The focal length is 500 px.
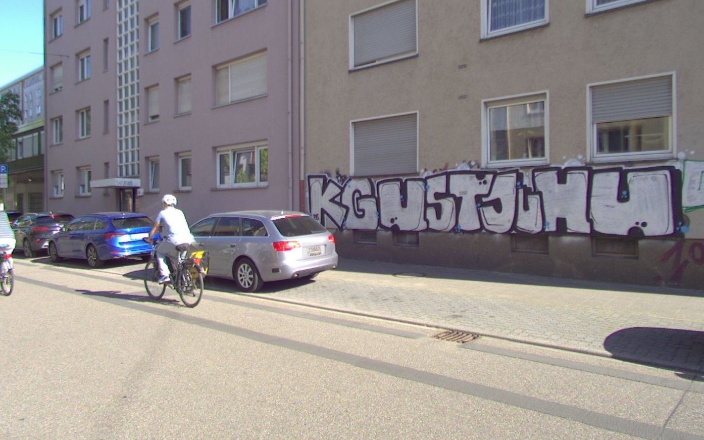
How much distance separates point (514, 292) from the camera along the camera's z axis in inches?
346

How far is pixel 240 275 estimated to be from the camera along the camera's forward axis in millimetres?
9466

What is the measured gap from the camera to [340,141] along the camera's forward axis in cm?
1348

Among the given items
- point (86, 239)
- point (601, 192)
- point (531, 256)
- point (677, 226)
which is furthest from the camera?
point (86, 239)

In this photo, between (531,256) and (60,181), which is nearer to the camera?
(531,256)

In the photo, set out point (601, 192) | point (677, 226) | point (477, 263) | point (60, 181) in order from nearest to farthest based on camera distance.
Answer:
1. point (677, 226)
2. point (601, 192)
3. point (477, 263)
4. point (60, 181)

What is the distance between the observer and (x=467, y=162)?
36.7 feet

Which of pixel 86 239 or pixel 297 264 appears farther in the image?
pixel 86 239

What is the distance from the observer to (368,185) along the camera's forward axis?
507 inches

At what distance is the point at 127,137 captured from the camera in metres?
22.0

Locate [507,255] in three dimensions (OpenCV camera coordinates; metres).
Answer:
(3.25, 0.71, 10.75)

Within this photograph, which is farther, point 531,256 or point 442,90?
point 442,90

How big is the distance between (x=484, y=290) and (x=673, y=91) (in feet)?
15.2

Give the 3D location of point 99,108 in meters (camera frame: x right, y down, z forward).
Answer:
(-11.62, -5.01, 22.56)

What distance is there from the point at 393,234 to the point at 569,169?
14.4ft

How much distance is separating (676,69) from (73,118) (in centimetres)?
2506

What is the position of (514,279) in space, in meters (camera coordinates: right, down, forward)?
(3.19, 1.13, 10.09)

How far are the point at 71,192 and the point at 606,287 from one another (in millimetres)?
24364

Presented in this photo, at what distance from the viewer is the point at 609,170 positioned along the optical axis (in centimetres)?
945

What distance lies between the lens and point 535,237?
10.5 meters

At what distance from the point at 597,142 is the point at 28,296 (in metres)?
11.0

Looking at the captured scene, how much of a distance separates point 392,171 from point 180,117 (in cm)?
961

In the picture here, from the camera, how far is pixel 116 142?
21.7 m
